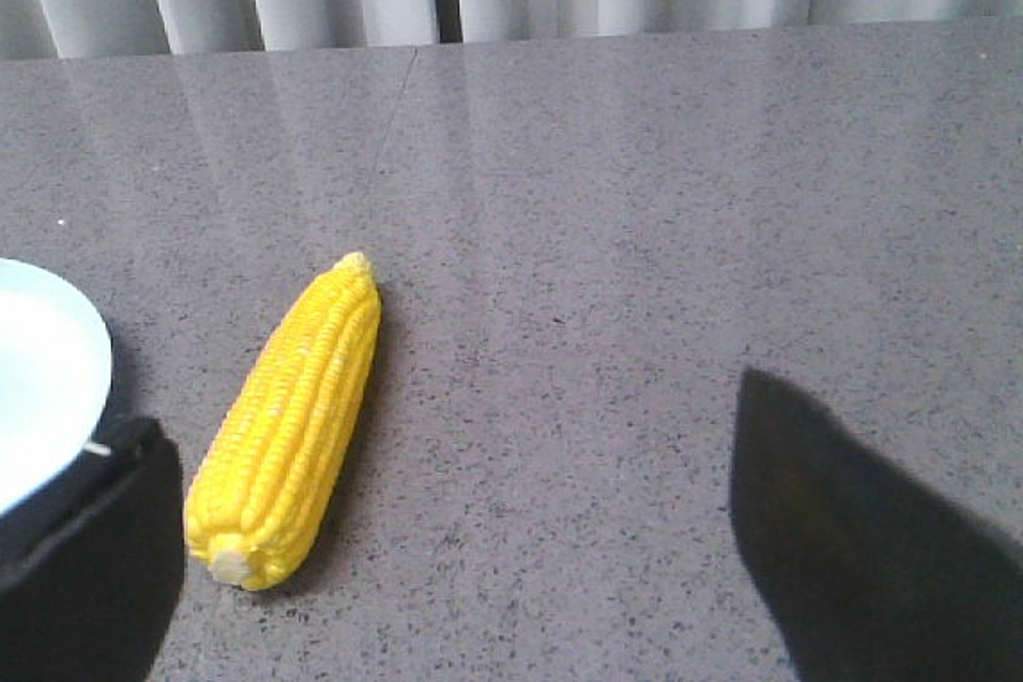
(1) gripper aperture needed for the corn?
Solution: 1.9 inches.
